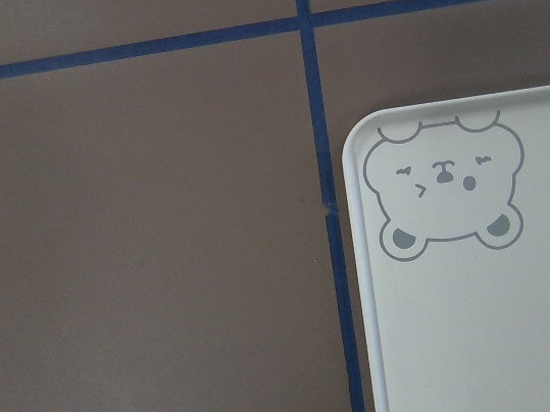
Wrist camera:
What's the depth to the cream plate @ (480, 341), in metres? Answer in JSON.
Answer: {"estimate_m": 0.349}
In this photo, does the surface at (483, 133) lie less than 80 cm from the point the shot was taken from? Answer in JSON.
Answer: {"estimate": true}
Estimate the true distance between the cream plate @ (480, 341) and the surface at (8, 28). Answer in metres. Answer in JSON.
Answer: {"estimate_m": 0.420}
